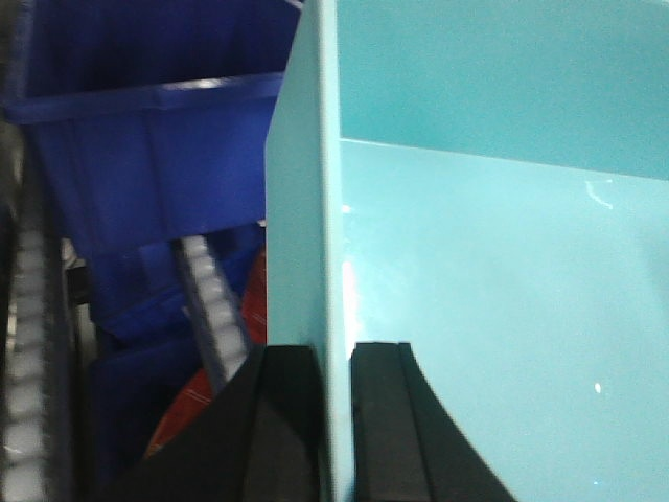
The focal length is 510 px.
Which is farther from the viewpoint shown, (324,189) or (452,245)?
(452,245)

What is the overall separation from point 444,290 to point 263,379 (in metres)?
0.14

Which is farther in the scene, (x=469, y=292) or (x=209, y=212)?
(x=209, y=212)

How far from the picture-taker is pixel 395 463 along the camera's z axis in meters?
0.07

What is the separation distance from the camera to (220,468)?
72mm

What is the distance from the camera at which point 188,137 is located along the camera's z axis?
1.543 feet

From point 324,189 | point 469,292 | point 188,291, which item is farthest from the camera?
point 188,291

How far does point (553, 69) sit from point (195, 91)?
11.48 inches

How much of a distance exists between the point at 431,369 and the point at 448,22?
14.2 centimetres

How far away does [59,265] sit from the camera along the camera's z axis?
544 millimetres

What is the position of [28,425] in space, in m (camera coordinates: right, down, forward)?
(-0.217, 0.146, 0.386)

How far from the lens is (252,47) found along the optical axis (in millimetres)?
800

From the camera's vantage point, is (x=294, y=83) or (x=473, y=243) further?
(x=473, y=243)

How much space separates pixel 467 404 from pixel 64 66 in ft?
2.37

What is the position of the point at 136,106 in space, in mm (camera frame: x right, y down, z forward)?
(-152, -100, 427)

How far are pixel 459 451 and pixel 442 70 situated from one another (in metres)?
0.18

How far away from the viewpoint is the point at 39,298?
0.49 m

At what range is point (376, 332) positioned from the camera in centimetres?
20.7

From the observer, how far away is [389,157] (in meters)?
0.25

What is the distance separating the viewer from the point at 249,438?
81mm

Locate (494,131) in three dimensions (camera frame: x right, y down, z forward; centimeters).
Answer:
(8.4, -4.7, 25.0)

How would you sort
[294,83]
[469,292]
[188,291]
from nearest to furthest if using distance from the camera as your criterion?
1. [294,83]
2. [469,292]
3. [188,291]

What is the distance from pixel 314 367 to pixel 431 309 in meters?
0.12
